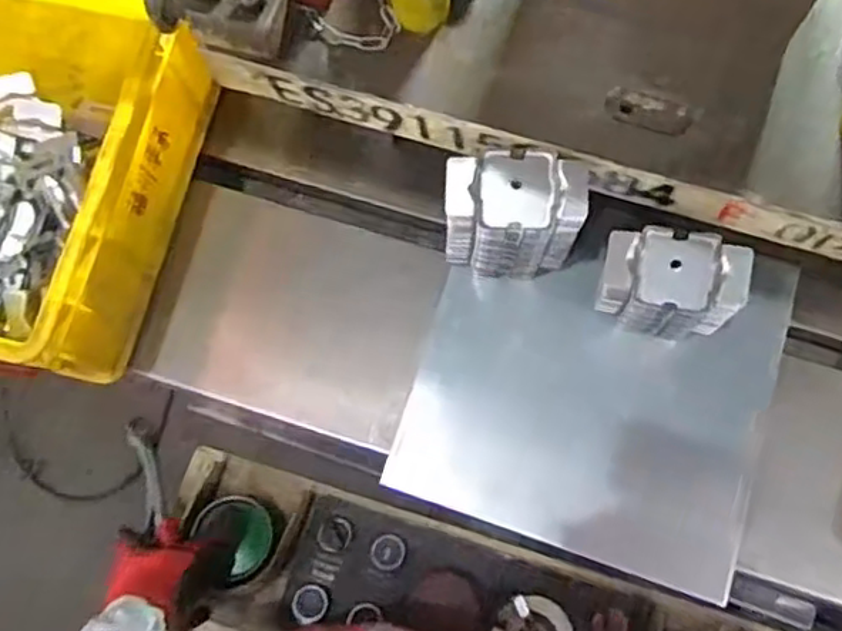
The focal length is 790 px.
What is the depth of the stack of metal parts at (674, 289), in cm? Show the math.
Edge pixels: (598, 284), (751, 284)
Actual span ≈ 11.1 cm
Span in pixels = 751 − 598 = 153 px
Distance = focal length × actual span ÷ span in pixels = 790 × 11.1 ÷ 153 = 57.3 cm
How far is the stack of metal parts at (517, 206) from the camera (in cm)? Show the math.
Edge pixels: (444, 211), (588, 211)
Actual span ≈ 10.4 cm
Span in pixels = 588 − 444 = 144 px
Distance = focal length × actual span ÷ span in pixels = 790 × 10.4 ÷ 144 = 57.1 cm
